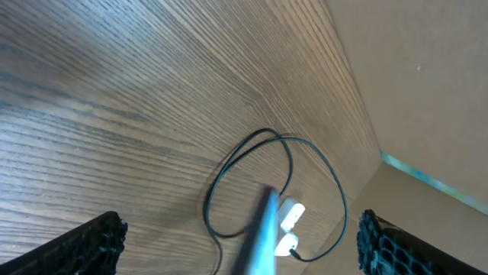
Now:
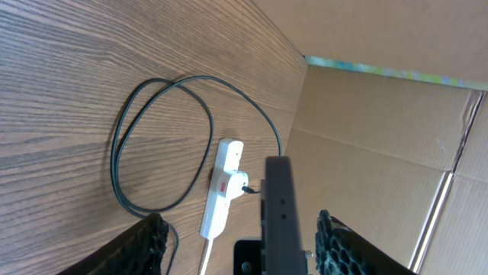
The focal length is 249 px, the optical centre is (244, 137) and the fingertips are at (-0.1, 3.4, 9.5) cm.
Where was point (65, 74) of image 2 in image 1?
[224, 106]
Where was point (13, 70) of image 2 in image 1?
[202, 95]
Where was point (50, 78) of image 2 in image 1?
[216, 106]
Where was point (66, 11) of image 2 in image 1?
[247, 68]
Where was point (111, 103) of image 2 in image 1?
[236, 136]
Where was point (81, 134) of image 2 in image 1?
[209, 151]
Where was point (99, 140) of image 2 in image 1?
[215, 160]
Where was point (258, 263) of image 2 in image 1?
out of view
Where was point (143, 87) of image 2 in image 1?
[261, 133]
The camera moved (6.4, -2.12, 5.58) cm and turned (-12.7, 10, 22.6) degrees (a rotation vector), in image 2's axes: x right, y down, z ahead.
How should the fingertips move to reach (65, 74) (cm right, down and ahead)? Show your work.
Same point in image 1: (224, 106)
Lens distortion: small
Without the rotation = (224, 106) rotated by (12.7, -10, -22.6) degrees = (155, 67)
Parallax in x = 155 - 65 = 90 px
Pixels from centre = 155 - 244 = -89 px
Depth = (focal length · move right - pixels from centre · move ahead) / parallax = (249 · 6.4 - (-89) · 5.58) / 90 = (1593.6 - (-496.62)) / 90 = 2090.22 / 90 = 23.2 cm
Right of the camera ≈ -17.0 cm
Down from the camera ≈ -6.0 cm
From the fingertips = (right, down, depth) - fingertips = (-17.0, -6.0, 23.2) - (-0.1, 3.4, 9.5) = (-16.9, -9.4, 13.7) cm
Between the fingers? no
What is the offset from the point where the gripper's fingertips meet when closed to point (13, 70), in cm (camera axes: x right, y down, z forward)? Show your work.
Same point in image 1: (202, 95)
Lens distortion: small
Without the rotation = (202, 95) rotated by (12.7, -10, -22.6) degrees = (126, 64)
Parallax in x = 126 - 13 = 113 px
Pixels from centre = 126 - 244 = -118 px
Depth = (focal length · move right - pixels from centre · move ahead) / parallax = (249 · 6.4 - (-118) · 5.58) / 113 = (1593.6 - (-658.44)) / 113 = 2252.04 / 113 = 19.9 cm
Right of the camera ≈ -18.8 cm
Down from the camera ≈ -5.4 cm
From the fingertips = (right, down, depth) - fingertips = (-18.8, -5.4, 19.9) - (-0.1, 3.4, 9.5) = (-18.7, -8.8, 10.4) cm
Between the fingers? no
